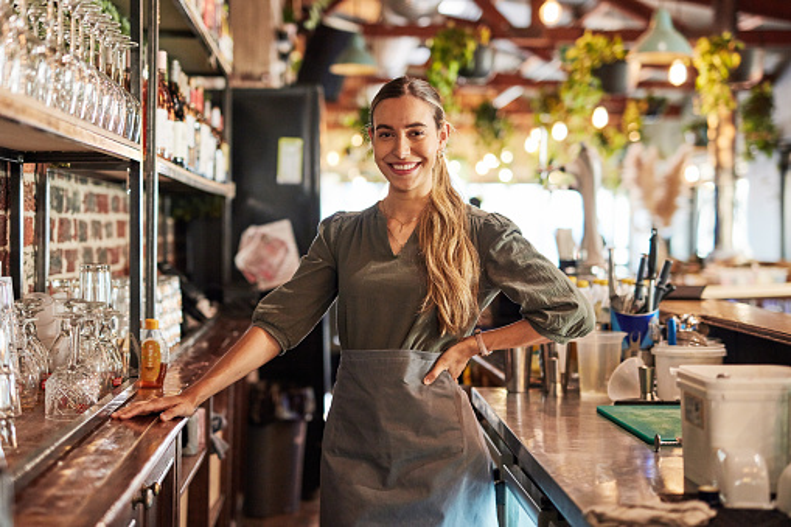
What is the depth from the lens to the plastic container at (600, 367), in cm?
260.2
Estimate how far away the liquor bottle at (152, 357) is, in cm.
226.4
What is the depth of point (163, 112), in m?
2.826
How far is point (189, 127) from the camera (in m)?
3.285
